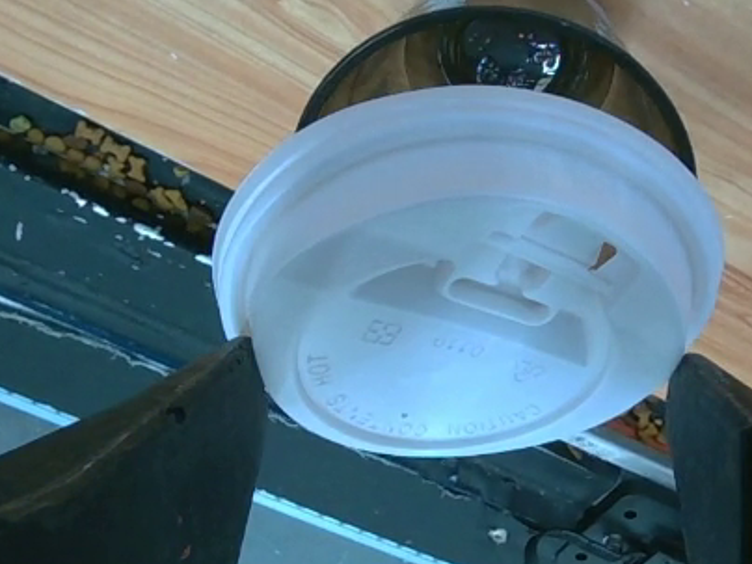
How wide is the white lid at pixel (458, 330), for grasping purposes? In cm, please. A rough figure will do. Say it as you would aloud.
nine centimetres
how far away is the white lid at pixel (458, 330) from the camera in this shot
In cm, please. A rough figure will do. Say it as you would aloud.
thirteen centimetres
